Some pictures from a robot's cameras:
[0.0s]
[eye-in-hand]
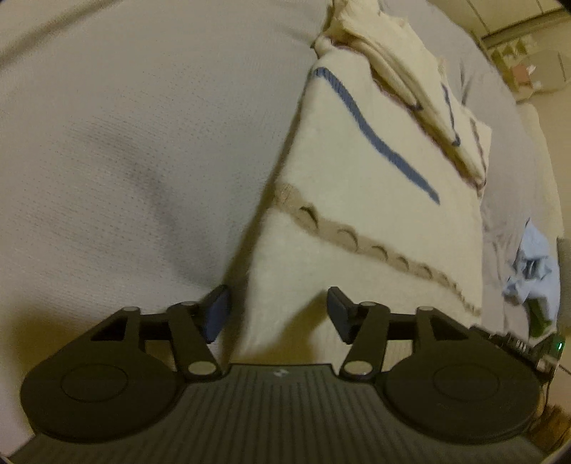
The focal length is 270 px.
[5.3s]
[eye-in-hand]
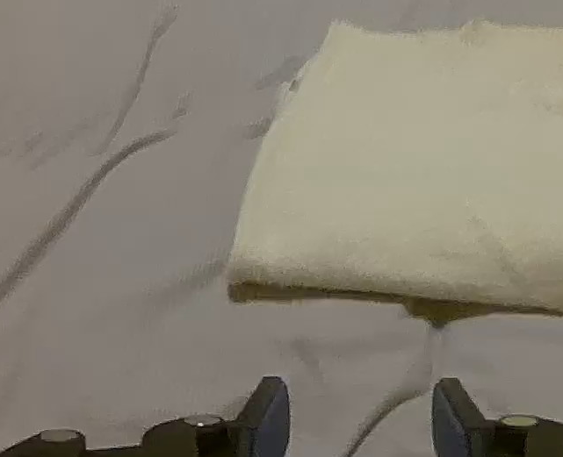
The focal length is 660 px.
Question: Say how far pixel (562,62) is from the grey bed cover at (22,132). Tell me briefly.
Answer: Just about 52.2 centimeters.

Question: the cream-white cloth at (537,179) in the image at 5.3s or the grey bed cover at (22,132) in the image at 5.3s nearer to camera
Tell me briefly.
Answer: the cream-white cloth

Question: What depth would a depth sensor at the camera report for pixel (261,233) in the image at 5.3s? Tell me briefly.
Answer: About 45.3 centimeters from the camera.

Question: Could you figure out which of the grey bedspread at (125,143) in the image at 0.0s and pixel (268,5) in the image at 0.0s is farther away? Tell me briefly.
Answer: pixel (268,5) in the image at 0.0s

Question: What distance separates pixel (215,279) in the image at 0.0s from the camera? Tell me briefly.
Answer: The camera is 14.4 centimeters from pixel (215,279) in the image at 0.0s.

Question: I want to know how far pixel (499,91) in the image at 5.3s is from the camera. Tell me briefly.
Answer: Approximately 51.2 centimeters.

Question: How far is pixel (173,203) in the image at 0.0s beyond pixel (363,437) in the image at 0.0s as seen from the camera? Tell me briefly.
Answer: Something like 9.6 centimeters.

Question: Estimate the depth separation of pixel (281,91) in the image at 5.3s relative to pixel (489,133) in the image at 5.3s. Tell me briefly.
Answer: Approximately 9.8 centimeters.

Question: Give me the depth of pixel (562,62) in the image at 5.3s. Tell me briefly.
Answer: It's 53.1 centimeters away.

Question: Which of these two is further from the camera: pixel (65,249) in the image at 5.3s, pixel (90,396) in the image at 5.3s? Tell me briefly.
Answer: Pixel (65,249) in the image at 5.3s is farther.

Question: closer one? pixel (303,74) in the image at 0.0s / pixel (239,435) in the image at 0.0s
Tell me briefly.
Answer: Pixel (239,435) in the image at 0.0s, it seems.

